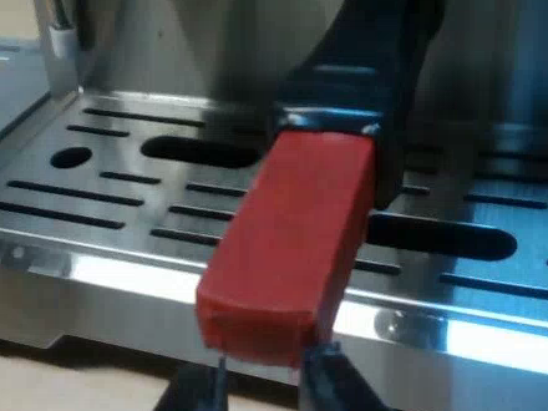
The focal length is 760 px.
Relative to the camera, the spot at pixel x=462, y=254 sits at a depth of 28.0 centimetres.
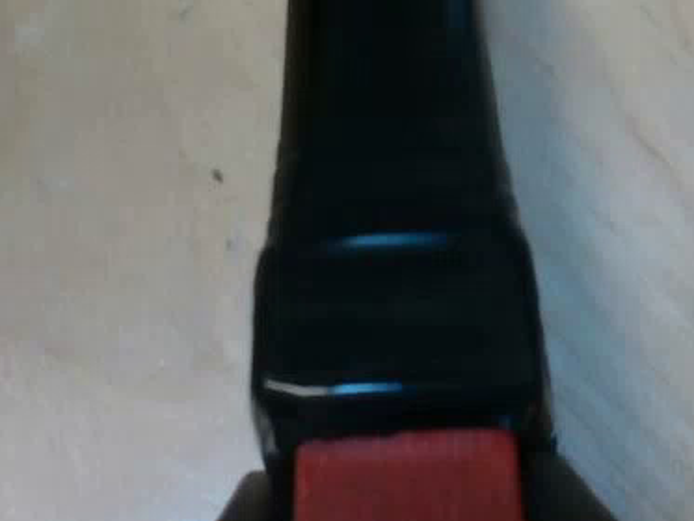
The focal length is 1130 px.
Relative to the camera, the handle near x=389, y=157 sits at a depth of 10.8 centimetres.
